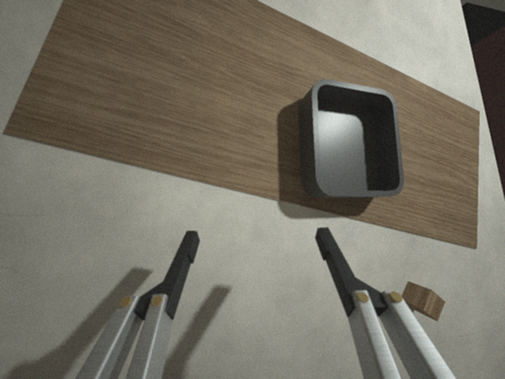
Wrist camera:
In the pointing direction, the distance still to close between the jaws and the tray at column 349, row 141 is 11.6 cm.
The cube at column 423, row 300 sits 21.0 cm from the gripper's fingertips.
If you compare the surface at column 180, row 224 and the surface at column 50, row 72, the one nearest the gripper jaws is the surface at column 180, row 224.
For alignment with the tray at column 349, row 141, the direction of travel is right.
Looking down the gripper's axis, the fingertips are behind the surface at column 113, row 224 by 1.8 cm.
